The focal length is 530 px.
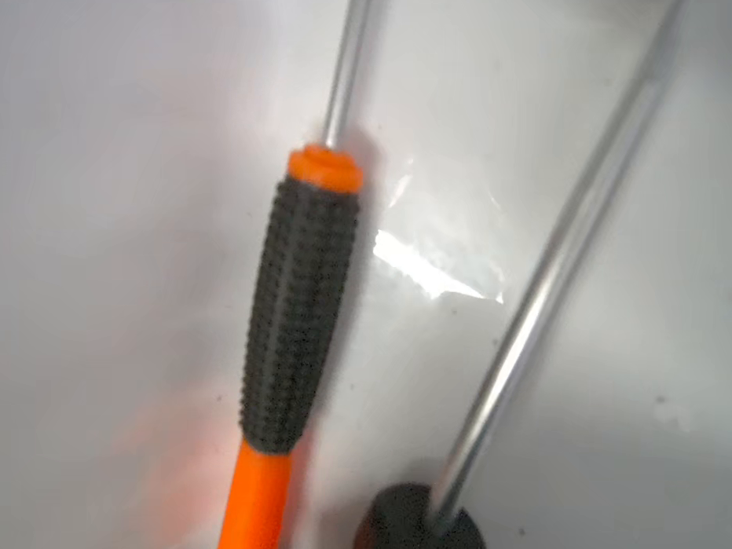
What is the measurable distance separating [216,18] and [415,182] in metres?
0.037

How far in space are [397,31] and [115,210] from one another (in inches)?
1.91

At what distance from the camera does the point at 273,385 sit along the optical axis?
9.0 cm

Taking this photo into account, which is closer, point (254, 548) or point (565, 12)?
point (565, 12)

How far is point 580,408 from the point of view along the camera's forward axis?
0.086 meters

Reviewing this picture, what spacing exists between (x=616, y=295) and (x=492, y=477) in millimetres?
36

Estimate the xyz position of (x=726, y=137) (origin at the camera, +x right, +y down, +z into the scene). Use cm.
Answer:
(5.0, -1.8, 7.5)

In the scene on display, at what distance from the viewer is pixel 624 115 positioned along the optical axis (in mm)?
78

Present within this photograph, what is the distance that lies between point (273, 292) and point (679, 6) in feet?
0.223

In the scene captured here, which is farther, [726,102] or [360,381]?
[360,381]

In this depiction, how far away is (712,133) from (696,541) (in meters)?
0.059

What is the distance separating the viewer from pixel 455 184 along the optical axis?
85mm

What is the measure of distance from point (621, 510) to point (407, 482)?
1.45 inches

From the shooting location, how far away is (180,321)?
0.090 meters

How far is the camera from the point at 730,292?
0.077 metres

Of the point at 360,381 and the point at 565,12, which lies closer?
the point at 565,12

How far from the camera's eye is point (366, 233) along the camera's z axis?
0.091 m

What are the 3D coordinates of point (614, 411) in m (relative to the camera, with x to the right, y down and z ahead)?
(0.040, 0.021, 0.084)

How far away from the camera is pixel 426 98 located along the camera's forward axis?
84 mm

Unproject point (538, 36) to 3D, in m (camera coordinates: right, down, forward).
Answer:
(0.025, -0.032, 0.079)

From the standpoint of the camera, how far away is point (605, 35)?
0.252 feet
